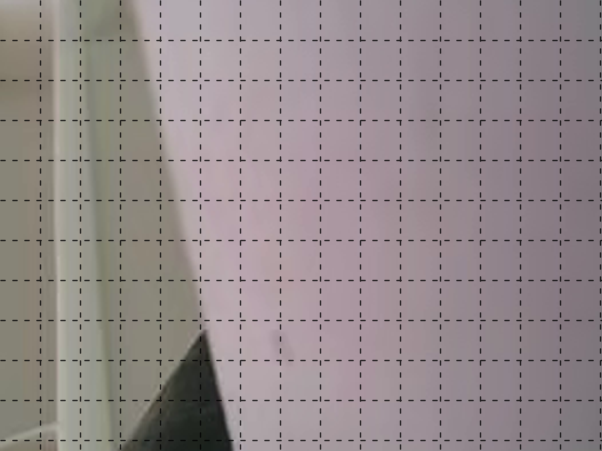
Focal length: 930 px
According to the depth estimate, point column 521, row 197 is 1.8 in from the camera.
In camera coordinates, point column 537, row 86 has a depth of 1.7 in.
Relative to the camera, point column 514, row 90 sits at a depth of 1.8 in.
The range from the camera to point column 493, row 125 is 1.8 in.
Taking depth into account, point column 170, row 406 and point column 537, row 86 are 1.5 in apart.
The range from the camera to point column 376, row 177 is 2.0 in.
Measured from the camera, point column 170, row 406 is 2.7 in away.
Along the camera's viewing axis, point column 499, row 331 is 2.0 in out.
